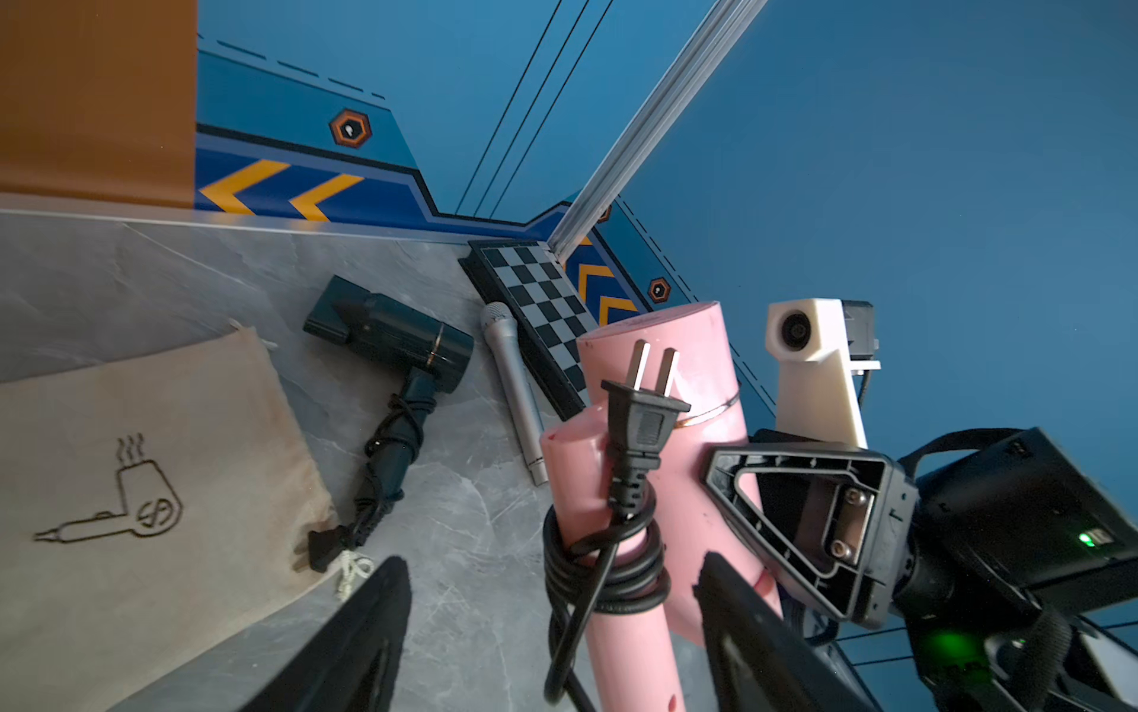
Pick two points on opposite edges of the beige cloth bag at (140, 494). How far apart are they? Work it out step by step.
Real span ≈ 20.5 cm
Edge pixels: (110, 362), (179, 665)
Apparent span = √((179 - 110)² + (665 - 362)²) = 311 px
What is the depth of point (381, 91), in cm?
44.2
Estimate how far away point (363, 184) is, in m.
0.522
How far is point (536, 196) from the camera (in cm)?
72.4
